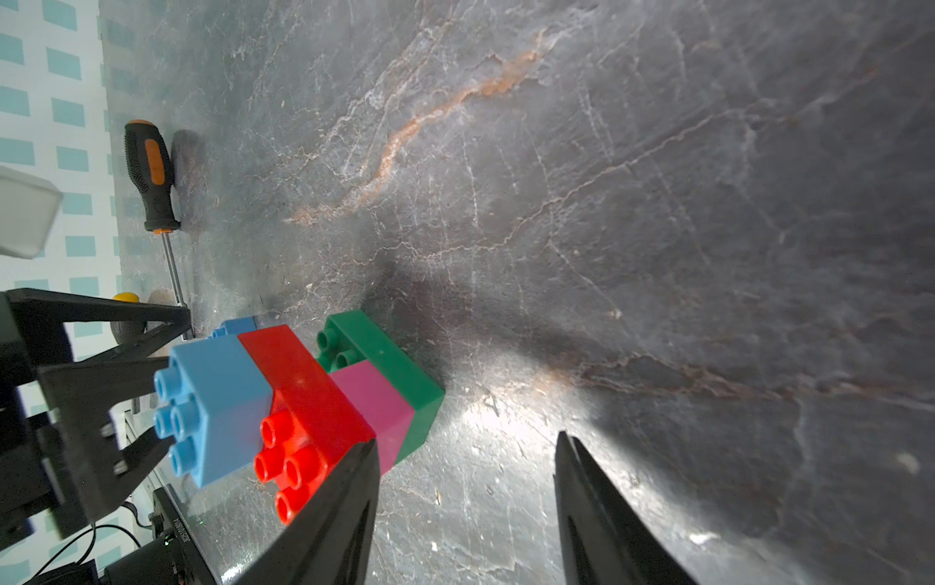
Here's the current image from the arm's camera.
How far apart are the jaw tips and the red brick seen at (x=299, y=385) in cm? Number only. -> 7
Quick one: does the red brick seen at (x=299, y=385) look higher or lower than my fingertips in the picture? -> higher
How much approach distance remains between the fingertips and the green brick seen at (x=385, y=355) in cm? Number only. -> 6
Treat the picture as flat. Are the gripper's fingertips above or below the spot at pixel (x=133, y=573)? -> above
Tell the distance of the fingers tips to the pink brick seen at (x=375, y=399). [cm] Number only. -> 5
